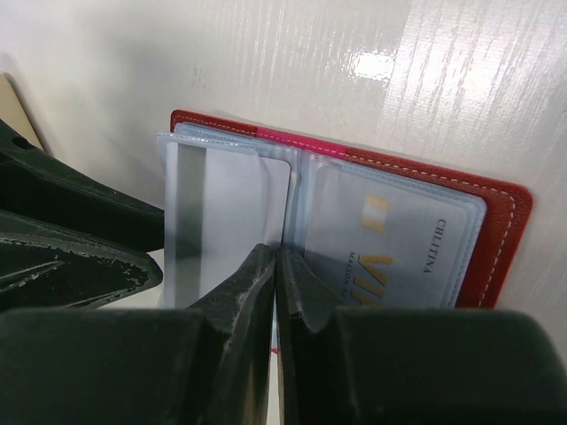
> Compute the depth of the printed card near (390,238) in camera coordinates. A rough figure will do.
11 centimeters.
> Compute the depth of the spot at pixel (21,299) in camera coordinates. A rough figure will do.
13 centimeters.
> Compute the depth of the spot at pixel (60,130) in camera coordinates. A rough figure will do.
26 centimeters.
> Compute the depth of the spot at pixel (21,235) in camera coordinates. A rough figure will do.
12 centimeters.
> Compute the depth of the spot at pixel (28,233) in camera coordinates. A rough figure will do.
12 centimeters.
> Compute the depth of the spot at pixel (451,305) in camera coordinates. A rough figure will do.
11 centimeters.
